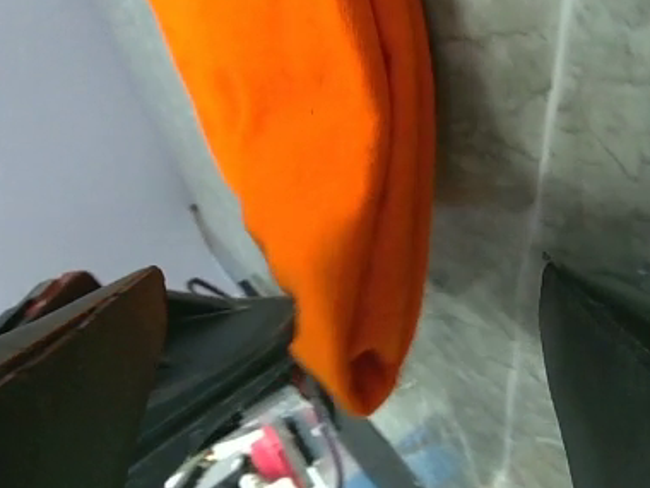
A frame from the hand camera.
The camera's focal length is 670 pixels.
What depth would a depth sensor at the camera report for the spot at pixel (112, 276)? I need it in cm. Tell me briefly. 86.5 cm, roughly.
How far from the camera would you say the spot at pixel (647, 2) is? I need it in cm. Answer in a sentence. That's 8.7 cm.
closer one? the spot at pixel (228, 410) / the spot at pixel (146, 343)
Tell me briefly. The spot at pixel (146, 343), by the look of it.
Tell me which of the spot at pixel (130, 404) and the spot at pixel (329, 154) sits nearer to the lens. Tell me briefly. The spot at pixel (130, 404).
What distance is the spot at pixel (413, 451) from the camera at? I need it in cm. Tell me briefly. About 38.4 cm from the camera.
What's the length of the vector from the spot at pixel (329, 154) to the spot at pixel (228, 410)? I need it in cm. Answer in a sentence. I'd say 8.0 cm.
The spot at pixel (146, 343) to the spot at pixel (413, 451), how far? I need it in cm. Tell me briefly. Just about 27.5 cm.
